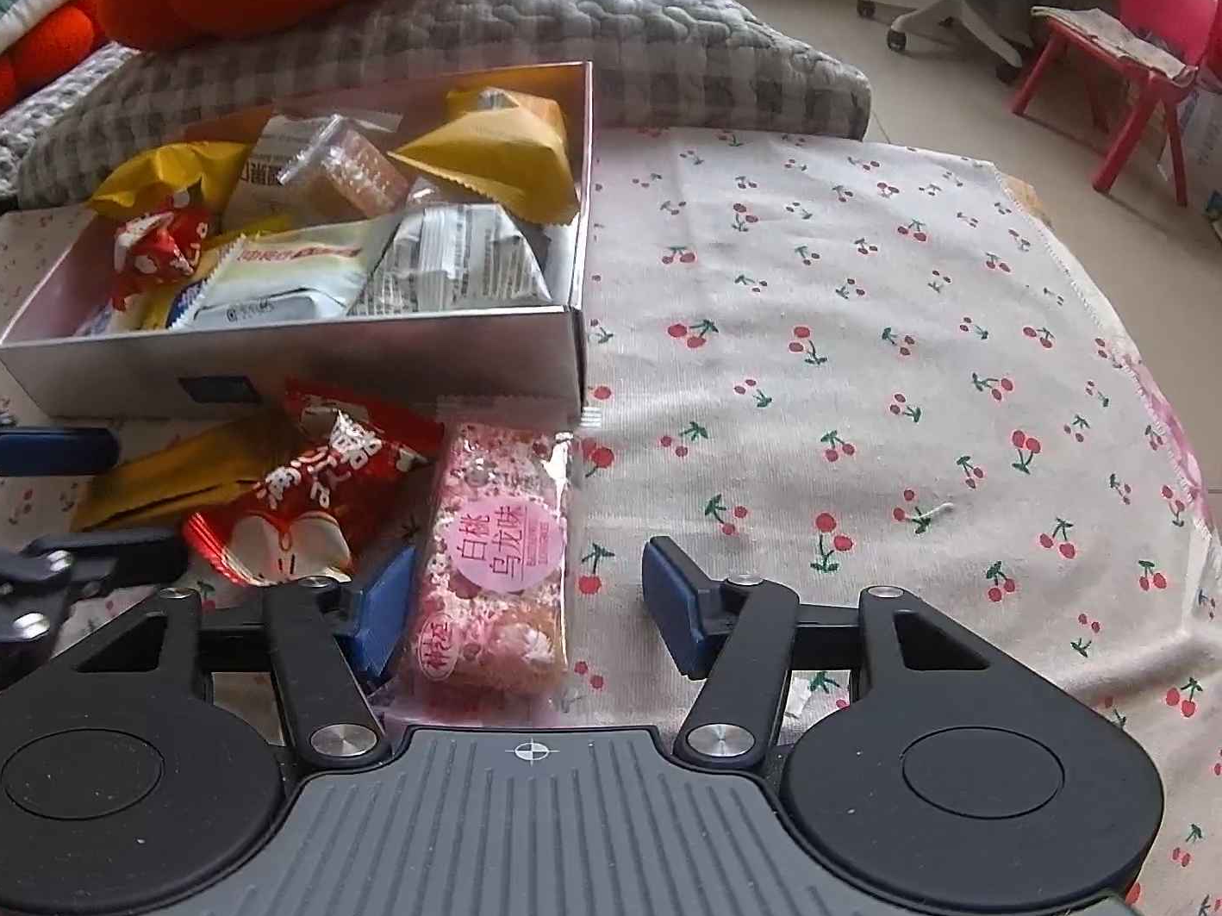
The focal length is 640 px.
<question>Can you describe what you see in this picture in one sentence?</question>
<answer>My open gripper is around a pink wrapped snack, next to other wrapped snacks and an open box full of more of them, on a white cloth with a cherry print.</answer>
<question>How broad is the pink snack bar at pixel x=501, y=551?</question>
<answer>28 millimetres</answer>
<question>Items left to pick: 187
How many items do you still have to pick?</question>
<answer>187 items</answer>
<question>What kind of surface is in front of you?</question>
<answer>A white cherry-print cloth</answer>
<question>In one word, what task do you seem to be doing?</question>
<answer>Sorting</answer>
